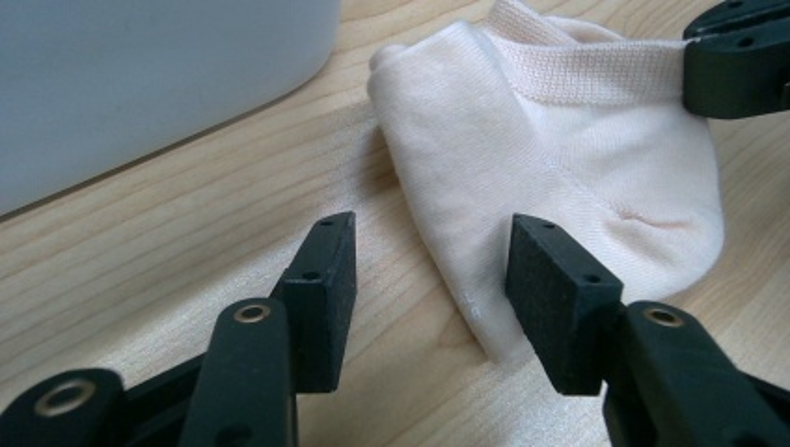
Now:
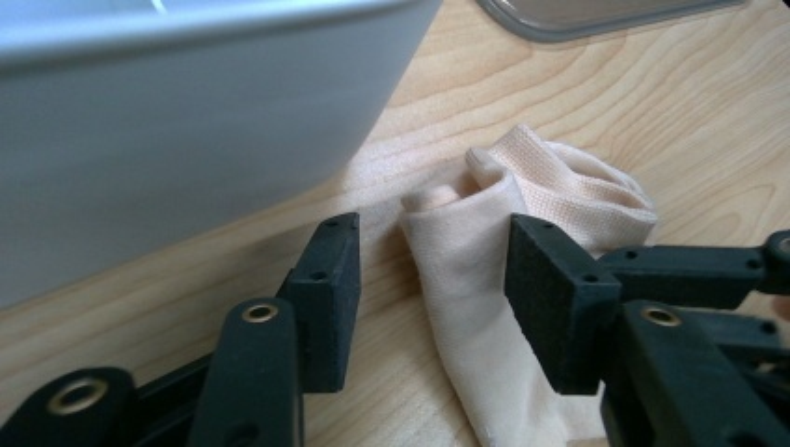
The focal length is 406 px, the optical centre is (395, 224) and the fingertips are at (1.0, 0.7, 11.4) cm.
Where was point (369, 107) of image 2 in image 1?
out of view
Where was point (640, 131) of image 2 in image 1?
[658, 8]
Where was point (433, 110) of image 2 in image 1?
[415, 14]
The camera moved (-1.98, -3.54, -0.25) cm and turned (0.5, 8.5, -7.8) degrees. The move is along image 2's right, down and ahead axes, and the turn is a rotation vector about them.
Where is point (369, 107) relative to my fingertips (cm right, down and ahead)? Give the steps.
In image 1: out of view, so can't triangulate
Estimated depth ≈ 9.5 cm
Right of the camera = (x − centre x) × depth ÷ focal length = (369 − 395) × 9.5 ÷ 406 = -0.6 cm
Down from the camera = (y − centre y) × depth ÷ focal length = (107 − 224) × 9.5 ÷ 406 = -2.7 cm
From the fingertips = (right, down, depth) − fingertips = (-0.6, -2.7, 9.5) − (1.0, 0.7, 11.4) = (-1.6, -3.4, -1.9) cm
If I closed now, would that point be between the fingertips? no
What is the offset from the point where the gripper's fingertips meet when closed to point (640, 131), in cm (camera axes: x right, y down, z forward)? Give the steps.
In image 1: (658, 8)
Lens distortion: small
Corrected for the turn = (658, 8) rotated by (-0.5, -8.5, 7.8) degrees = (602, 61)
Disparity in y = 61 − 131 = -70 px
Pixels from centre = 61 − 224 = -163 px
Depth = (focal length × move down − pixels from centre × move ahead) ÷ disparity = (406 × (-3.54) − (-163) × (-0.25)) ÷ (-70) = (-1437.24 − 40.75) ÷ (-70) = -1477.99 ÷ (-70) = 21.1 cm
Right of the camera = (x − centre x) × depth ÷ focal length = (640 − 395) × 21.1 ÷ 406 = 12.7 cm
Down from the camera = (y − centre y) × depth ÷ focal length = (131 − 224) × 21.1 ÷ 406 = -4.8 cm
From the fingertips = (right, down, depth) − fingertips = (12.7, -4.8, 21.1) − (1.0, 0.7, 11.4) = (11.7, -5.5, 9.7) cm
If I closed now, would that point be between the fingertips? no
